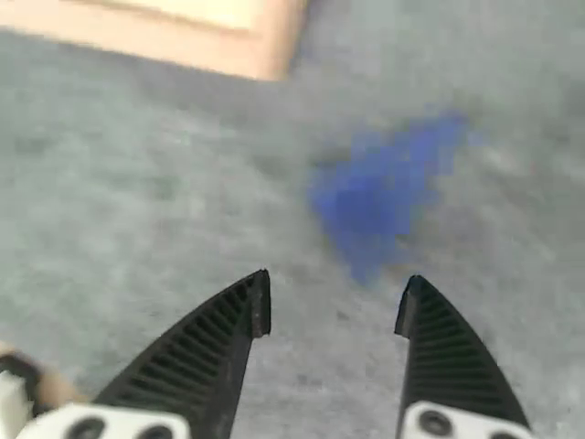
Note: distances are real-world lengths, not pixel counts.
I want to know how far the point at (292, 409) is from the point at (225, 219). approx 9.5 centimeters
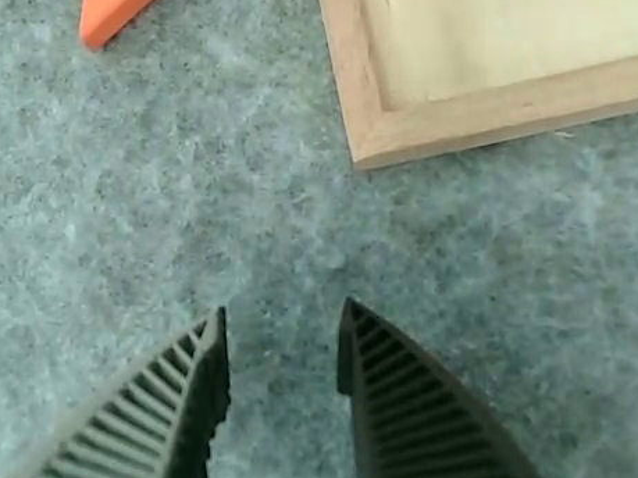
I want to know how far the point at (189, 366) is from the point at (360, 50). approx 8.9 centimeters
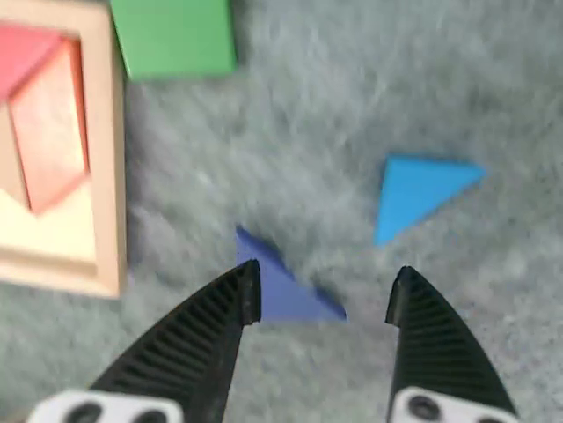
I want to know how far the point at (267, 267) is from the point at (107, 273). approx 7.0 centimeters
